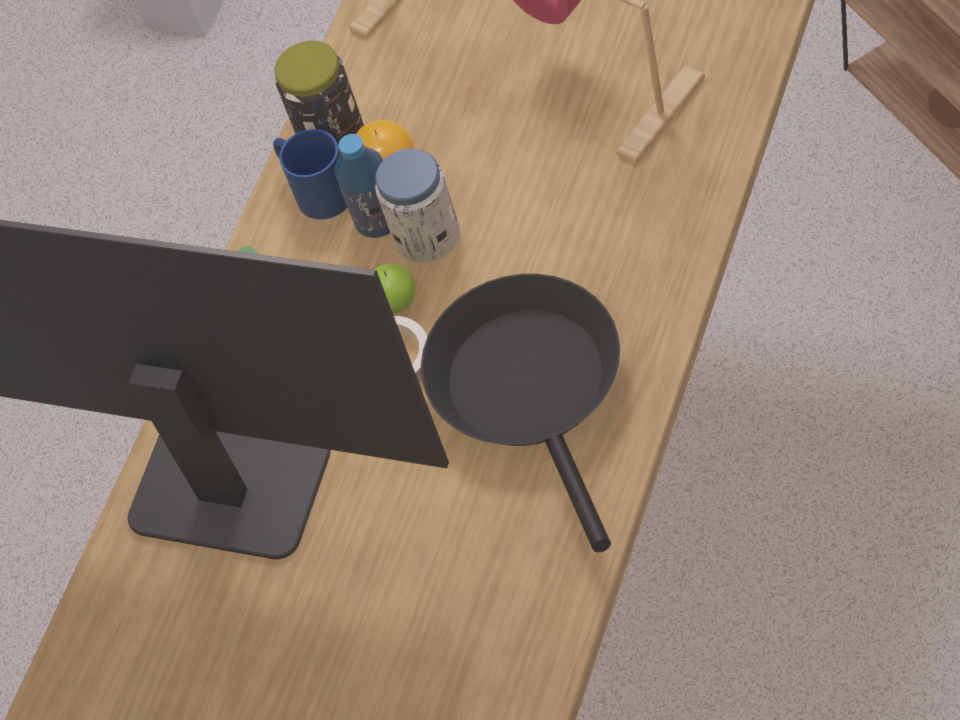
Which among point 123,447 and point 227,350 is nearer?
point 227,350

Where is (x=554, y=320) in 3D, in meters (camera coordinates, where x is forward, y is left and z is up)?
(2.563, -0.091, 0.048)

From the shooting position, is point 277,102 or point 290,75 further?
point 277,102

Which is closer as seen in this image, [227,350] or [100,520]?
[227,350]

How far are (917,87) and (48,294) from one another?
1.816 metres

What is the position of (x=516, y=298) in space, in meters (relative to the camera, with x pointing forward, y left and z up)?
(2.570, -0.045, 0.075)

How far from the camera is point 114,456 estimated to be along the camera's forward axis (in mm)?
3423

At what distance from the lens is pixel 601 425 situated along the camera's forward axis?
2477 mm

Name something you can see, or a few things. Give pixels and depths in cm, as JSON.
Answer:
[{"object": "pan", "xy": [525, 370], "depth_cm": 253.1}, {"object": "jar", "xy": [417, 205], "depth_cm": 254.7}]

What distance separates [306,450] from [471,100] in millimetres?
556

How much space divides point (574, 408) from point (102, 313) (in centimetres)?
58.9

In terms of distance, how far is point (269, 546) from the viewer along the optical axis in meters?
2.456

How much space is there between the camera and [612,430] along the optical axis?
2.471m

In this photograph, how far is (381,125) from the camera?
2.681m

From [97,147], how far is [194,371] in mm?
1607

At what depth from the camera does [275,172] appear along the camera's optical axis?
2.768 metres

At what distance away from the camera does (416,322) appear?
2.601 meters

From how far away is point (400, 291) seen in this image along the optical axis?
101.27 inches
